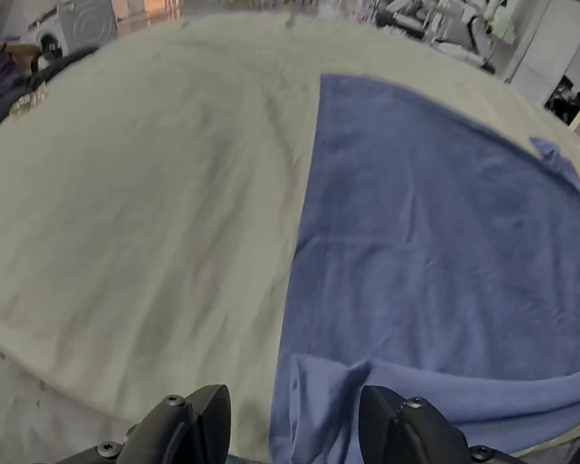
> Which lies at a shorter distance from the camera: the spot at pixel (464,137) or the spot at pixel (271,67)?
The spot at pixel (464,137)
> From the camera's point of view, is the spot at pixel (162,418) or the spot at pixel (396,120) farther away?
The spot at pixel (396,120)
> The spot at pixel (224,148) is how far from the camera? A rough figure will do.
0.19 metres
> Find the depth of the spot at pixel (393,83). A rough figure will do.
0.31 metres
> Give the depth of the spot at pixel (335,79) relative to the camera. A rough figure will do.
0.29 metres
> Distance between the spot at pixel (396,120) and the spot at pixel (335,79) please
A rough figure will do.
0.10 metres
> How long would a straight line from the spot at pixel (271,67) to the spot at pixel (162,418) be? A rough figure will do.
0.36 metres
